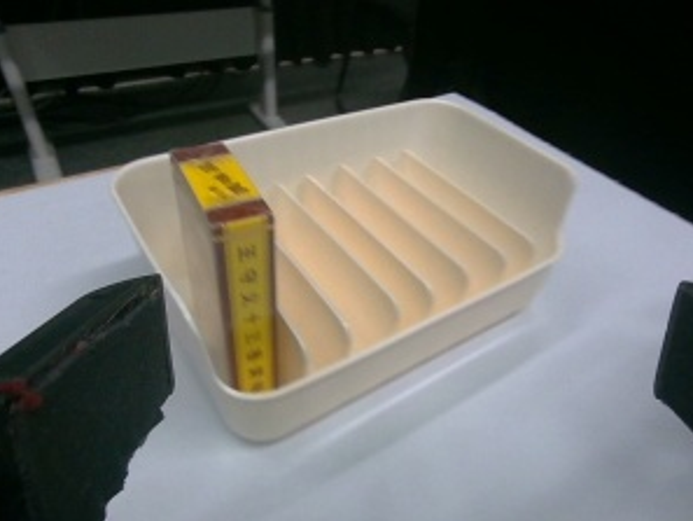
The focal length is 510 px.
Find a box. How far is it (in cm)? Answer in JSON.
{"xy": [416, 197], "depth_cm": 32.1}
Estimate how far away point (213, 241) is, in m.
0.179
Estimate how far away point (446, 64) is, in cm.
146.7
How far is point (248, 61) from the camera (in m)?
2.171
